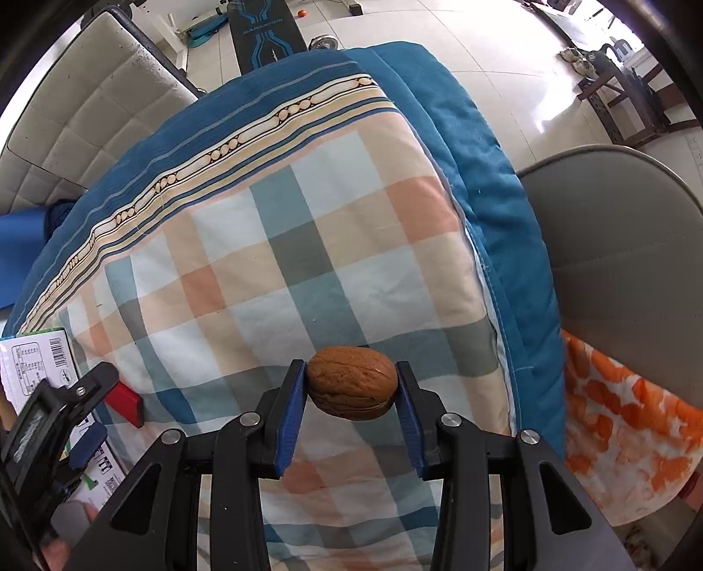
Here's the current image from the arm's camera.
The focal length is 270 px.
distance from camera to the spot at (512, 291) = 5.4 in
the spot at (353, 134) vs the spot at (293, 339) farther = the spot at (293, 339)
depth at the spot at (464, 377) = 5.3 in
